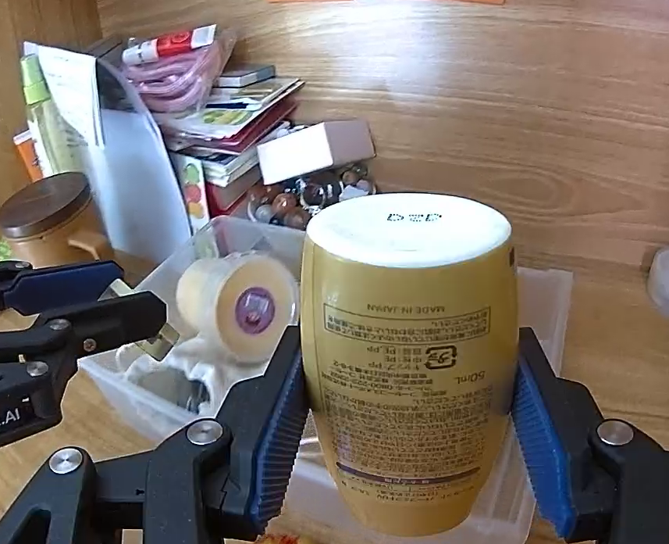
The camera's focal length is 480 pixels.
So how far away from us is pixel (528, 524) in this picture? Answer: Roughly 0.151 m from the viewpoint.
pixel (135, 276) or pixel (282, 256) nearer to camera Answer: The closer one is pixel (282, 256).
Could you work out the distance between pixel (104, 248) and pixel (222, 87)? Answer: Around 0.170 m.
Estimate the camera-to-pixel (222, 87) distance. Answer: Estimated at 0.390 m.
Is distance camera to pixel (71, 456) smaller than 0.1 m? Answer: Yes.
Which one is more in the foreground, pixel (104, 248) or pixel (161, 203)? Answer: Pixel (104, 248), by the look of it.
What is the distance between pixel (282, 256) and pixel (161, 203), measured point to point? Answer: Straight line: 0.137 m.
